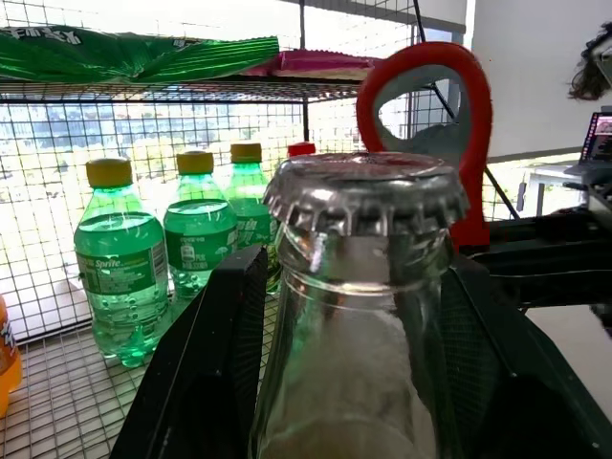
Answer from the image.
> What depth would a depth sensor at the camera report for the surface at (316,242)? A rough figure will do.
7 centimetres
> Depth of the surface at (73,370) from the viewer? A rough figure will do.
29 centimetres
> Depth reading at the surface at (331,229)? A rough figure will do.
7 centimetres
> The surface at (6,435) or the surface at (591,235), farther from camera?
The surface at (6,435)
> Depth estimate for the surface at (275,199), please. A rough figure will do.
7 centimetres
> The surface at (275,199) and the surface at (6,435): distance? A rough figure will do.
28 centimetres
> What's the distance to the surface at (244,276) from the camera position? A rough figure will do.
8 centimetres
